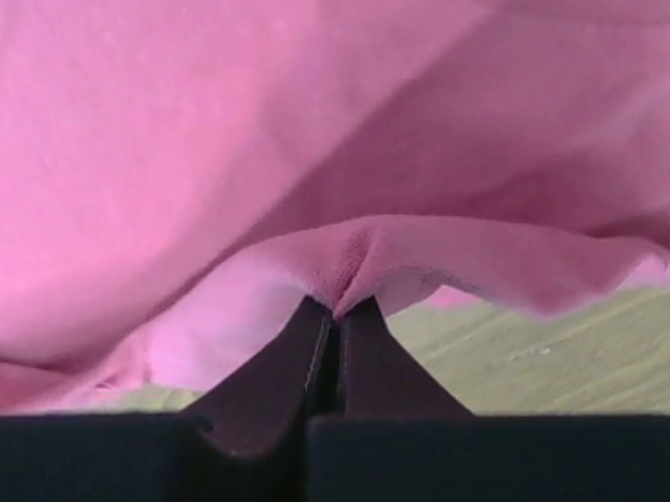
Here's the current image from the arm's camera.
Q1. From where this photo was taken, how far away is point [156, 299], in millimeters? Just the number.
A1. 328

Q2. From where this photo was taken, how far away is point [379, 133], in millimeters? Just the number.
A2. 245

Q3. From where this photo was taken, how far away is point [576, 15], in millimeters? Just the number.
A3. 199

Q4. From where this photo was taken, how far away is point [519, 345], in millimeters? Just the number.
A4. 289

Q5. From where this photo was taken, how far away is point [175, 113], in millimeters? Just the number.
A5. 269

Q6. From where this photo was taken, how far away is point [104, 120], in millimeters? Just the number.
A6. 282

